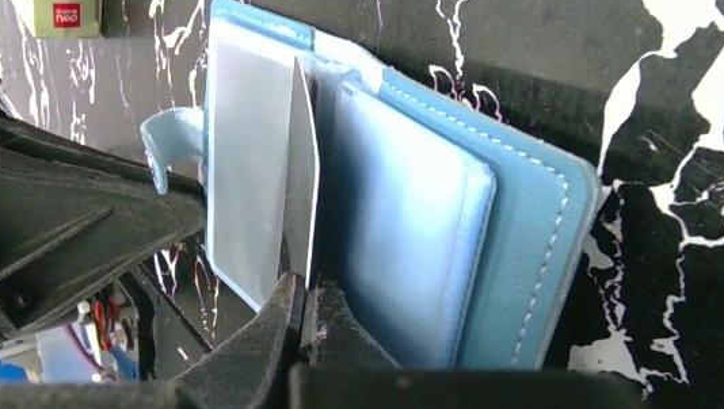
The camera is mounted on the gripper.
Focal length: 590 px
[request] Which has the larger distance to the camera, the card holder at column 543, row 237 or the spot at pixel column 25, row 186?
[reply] spot at pixel column 25, row 186
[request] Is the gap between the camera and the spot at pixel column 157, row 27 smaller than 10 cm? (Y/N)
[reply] N
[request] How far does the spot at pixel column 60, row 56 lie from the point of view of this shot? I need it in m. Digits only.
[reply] 0.366
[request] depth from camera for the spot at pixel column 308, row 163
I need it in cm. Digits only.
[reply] 14.3
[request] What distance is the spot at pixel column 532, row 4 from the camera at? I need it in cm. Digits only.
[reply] 11.3
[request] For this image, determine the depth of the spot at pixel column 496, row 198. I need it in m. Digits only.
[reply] 0.101
